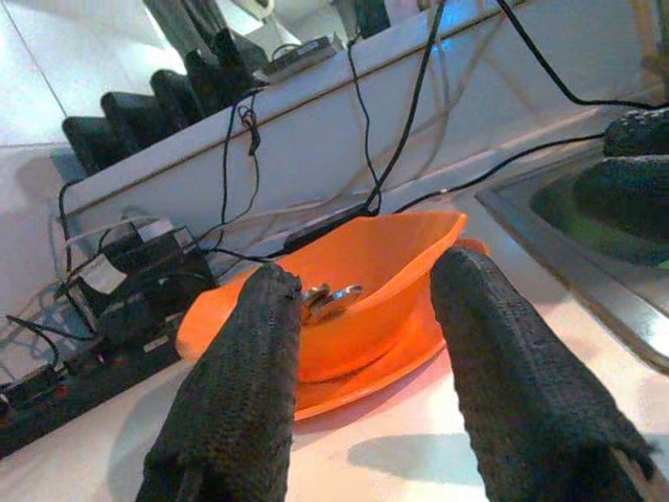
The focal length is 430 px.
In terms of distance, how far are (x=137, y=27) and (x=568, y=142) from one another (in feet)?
3.857

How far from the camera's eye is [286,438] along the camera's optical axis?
7.4cm

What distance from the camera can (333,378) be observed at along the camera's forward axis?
247 millimetres

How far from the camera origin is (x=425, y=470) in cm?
17.3

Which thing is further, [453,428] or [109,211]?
[109,211]

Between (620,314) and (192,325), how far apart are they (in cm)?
25.4

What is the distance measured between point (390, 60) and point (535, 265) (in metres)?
0.368

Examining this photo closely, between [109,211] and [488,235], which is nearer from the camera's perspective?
[488,235]

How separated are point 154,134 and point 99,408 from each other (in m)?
0.481

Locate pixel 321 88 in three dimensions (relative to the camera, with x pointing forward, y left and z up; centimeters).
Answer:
(57.1, 2.2, 22.5)

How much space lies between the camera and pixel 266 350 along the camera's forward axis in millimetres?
70

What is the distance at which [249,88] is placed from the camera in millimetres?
622

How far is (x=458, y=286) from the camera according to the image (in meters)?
0.089

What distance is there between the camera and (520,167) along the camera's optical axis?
562 mm

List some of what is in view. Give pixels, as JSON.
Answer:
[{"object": "bowl", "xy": [358, 279]}]

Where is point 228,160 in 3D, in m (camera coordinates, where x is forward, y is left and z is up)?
(0.628, 0.164, 0.139)

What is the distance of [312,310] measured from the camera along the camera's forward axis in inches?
6.21

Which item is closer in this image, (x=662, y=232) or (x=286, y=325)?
(x=286, y=325)
